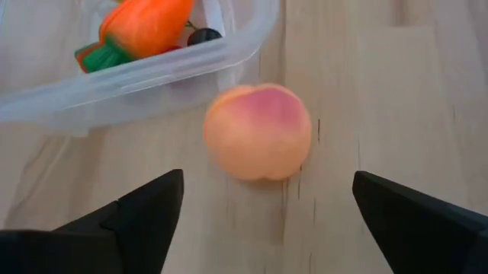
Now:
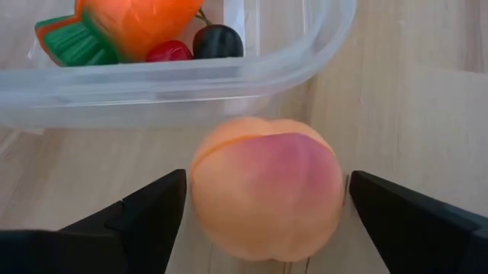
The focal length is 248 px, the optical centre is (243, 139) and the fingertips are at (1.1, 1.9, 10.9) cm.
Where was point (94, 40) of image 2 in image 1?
[116, 55]
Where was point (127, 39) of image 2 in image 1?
[139, 49]
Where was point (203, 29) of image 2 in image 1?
[192, 33]
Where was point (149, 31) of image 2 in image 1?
[154, 41]
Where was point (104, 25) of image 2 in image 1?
[121, 43]
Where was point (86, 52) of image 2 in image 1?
[113, 64]
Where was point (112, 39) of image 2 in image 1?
[128, 52]
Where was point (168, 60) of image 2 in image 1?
[170, 51]
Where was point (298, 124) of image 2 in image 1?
[274, 84]
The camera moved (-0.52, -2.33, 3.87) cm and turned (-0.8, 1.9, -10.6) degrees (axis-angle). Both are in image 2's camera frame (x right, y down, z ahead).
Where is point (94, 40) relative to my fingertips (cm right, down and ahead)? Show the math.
Same point in image 1: (116, 55)
Lens distortion: small
With the camera's turn undone = (116, 55) rotated by (0.8, -1.9, 10.6) degrees = (123, 26)
Parallax in x = 123 − 94 = 29 px
Pixels from centre = 123 − 243 = -120 px
Depth = (focal length × move right − pixels from centre × move ahead) / parallax = (248 × (-0.52) − (-120) × 3.87) / 29 = (-128.96 − (-464.4)) / 29 = 335.44 / 29 = 11.6 cm
Right of the camera = (x − centre x) × depth / focal length = (94 − 243) × 11.6 / 248 = -7.0 cm
Down from the camera = (y − centre y) × depth / focal length = (40 − 139) × 11.6 / 248 = -4.6 cm
Offset = (right, down, depth) − fingertips = (-7.0, -4.6, 11.6) − (1.1, 1.9, 10.9) = (-8.1, -6.5, 0.7) cm
Between the fingers? no
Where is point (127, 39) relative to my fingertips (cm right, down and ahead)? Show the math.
Same point in image 1: (139, 49)
Lens distortion: small
With the camera's turn undone = (139, 49) rotated by (0.8, -1.9, 10.6) degrees = (148, 25)
Parallax in x = 148 − 127 = 21 px
Pixels from centre = 148 − 243 = -95 px
Depth = (focal length × move right − pixels from centre × move ahead) / parallax = (248 × (-0.52) − (-95) × 3.87) / 21 = (-128.96 − (-367.65)) / 21 = 238.69 / 21 = 11.4 cm
Right of the camera = (x − centre x) × depth / focal length = (127 − 243) × 11.4 / 248 = -5.3 cm
Down from the camera = (y − centre y) × depth / focal length = (39 − 139) × 11.4 / 248 = -4.6 cm
Offset = (right, down, depth) − fingertips = (-5.3, -4.6, 11.4) − (1.1, 1.9, 10.9) = (-6.4, -6.5, 0.5) cm
Between the fingers? no
